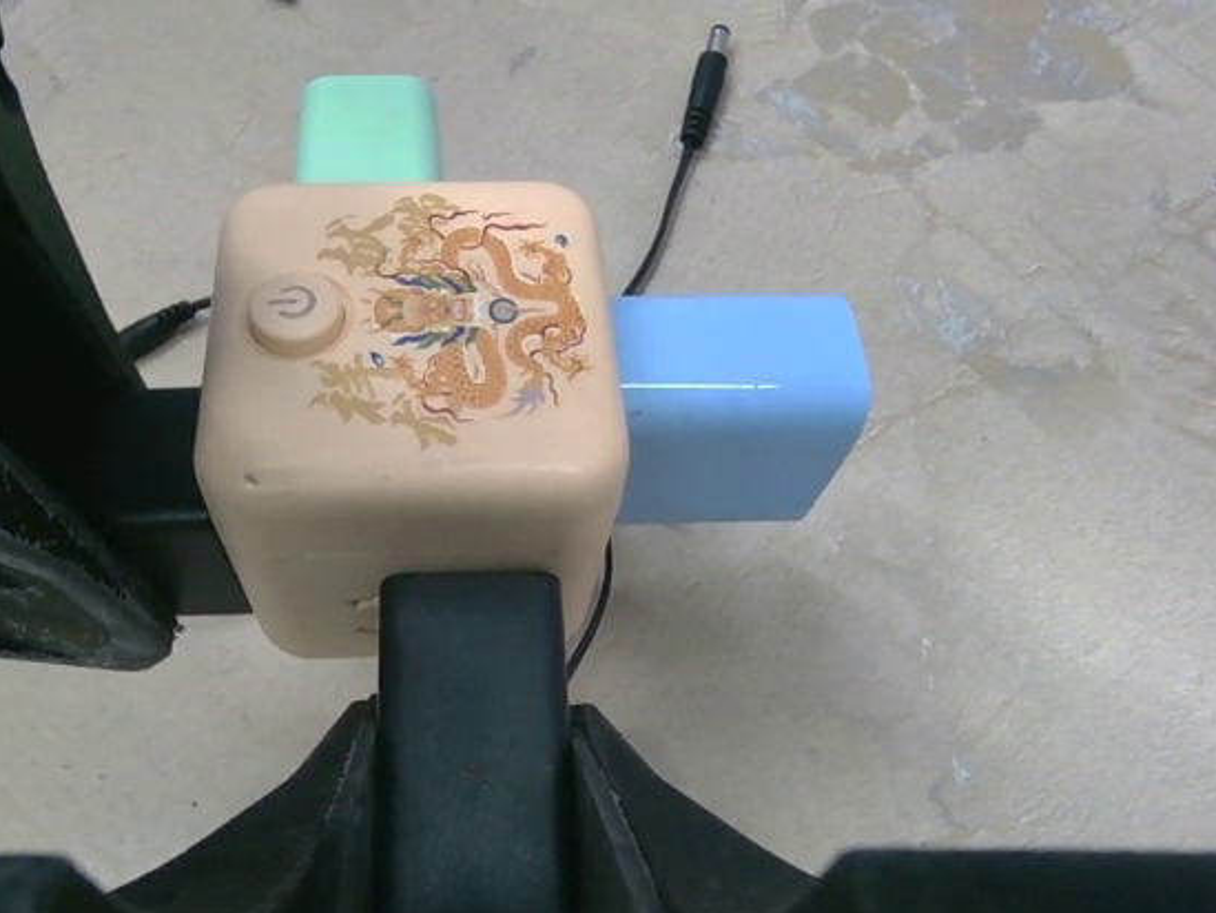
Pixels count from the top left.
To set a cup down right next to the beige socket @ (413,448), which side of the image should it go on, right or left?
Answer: Left.
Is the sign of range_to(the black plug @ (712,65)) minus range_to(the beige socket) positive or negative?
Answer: Positive.
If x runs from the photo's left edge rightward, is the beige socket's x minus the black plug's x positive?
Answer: No.
